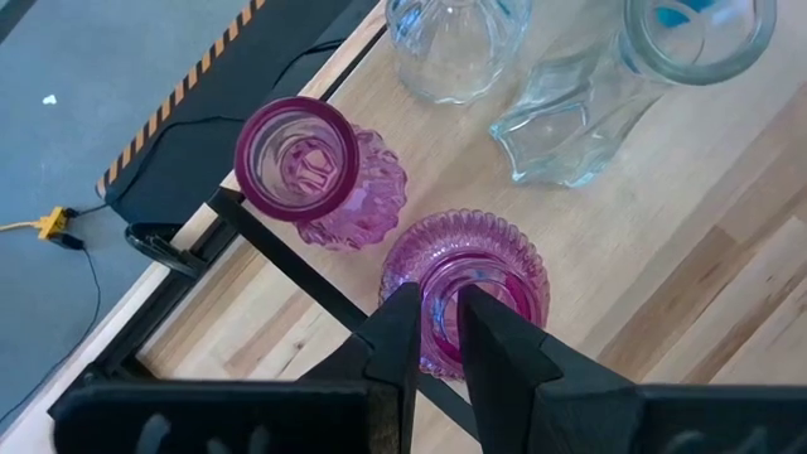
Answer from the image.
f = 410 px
[request] If I tell someone standing where the camera is to look right of the knobbly pink vase at (320, 175) to find the ribbed pink vase at (463, 247), is that correct advice?
[reply] yes
[request] A caption banner slides in from one edge of the photo. From which edge, top or bottom, must it come to cover the knobbly pink vase at (320, 175) before the ribbed pink vase at (463, 247)?
[reply] top
[request] Which edge should a side-to-side scan start from, left or right, if the ribbed pink vase at (463, 247) is meant to come ahead of the knobbly pink vase at (320, 175)?
[reply] right
